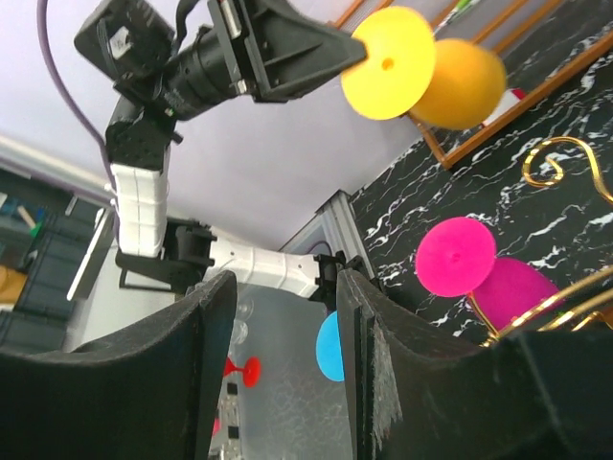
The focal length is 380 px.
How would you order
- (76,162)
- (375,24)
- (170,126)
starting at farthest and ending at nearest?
(76,162), (170,126), (375,24)

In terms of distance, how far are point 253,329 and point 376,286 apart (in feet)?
1.415

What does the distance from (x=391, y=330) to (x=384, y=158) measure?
0.840 metres

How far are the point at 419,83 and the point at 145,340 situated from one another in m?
0.239

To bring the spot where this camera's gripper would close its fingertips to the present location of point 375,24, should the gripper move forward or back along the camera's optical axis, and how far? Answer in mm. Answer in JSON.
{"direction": "forward", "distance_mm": 113}

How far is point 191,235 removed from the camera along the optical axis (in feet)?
1.938

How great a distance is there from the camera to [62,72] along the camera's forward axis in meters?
0.650

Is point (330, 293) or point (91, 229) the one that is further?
point (91, 229)

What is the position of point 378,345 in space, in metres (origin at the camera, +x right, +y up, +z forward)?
(0.017, -0.026, 0.089)

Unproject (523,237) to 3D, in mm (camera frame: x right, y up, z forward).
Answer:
(328, -5, 567)

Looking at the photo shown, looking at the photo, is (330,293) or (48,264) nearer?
(330,293)

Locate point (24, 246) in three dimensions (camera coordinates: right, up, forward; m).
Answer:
(-1.943, -0.090, 2.559)

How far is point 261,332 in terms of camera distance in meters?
0.992

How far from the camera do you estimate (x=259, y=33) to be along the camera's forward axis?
29.4cm

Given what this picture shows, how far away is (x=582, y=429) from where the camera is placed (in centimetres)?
3.0

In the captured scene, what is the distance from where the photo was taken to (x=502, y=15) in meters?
0.626

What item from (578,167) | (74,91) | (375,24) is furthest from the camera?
(74,91)

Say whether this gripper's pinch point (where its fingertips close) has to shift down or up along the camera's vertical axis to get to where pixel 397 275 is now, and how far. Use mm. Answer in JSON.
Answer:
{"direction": "down", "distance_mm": 63}

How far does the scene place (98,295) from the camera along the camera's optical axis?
238.0 centimetres

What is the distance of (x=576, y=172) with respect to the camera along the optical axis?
21.43 inches

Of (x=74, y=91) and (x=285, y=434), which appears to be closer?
(x=74, y=91)

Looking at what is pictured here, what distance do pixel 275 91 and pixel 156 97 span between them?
0.133 meters

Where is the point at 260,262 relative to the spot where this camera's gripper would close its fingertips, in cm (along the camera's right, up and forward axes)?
(-7.0, -3.0, 47.7)

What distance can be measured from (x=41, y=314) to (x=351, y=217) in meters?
2.094

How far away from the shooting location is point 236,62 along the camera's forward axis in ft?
0.964

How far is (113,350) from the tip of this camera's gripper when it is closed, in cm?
8.2

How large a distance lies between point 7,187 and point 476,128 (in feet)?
3.357
